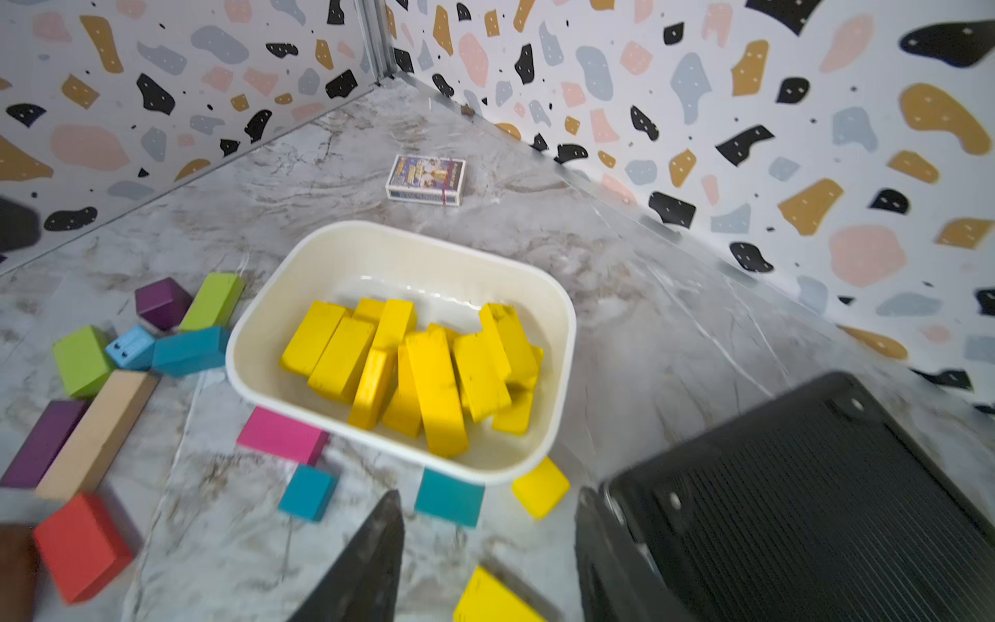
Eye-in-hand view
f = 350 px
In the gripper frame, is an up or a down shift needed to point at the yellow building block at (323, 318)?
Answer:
Down.
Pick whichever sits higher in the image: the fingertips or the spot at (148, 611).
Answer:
The fingertips.
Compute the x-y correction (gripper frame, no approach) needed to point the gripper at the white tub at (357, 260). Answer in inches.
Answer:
Left by 5.1 in; down by 0.9 in.
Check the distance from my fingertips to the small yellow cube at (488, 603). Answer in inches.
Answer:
Approximately 7.0 in.
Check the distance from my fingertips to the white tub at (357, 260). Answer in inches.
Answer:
Approximately 11.4 in.
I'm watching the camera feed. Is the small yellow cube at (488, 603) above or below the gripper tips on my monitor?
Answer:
Below.
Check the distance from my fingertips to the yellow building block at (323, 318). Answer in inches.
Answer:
Approximately 9.9 in.
